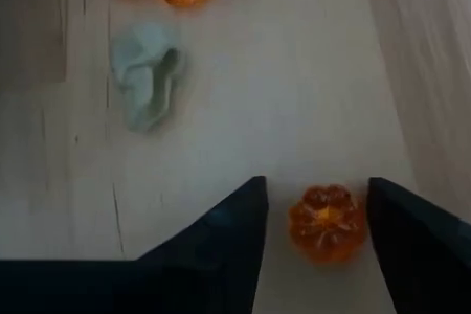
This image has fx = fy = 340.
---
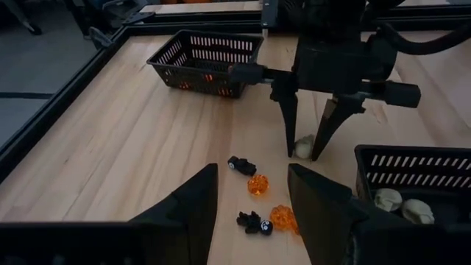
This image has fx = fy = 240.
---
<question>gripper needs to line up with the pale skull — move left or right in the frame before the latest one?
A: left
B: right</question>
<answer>A: left</answer>
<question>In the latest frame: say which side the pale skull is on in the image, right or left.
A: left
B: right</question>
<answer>B: right</answer>
